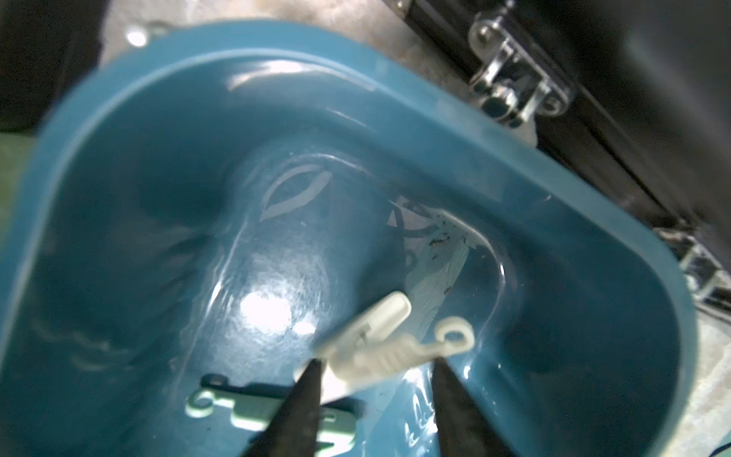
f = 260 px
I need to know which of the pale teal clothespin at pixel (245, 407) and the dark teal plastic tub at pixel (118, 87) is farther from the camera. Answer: The pale teal clothespin
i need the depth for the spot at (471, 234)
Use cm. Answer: About 11.9 centimeters
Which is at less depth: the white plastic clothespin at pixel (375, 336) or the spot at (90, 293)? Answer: The spot at (90, 293)
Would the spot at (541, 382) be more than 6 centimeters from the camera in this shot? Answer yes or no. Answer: Yes
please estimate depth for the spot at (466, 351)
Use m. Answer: About 0.132 meters
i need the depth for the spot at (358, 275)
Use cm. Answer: About 12.2 centimeters
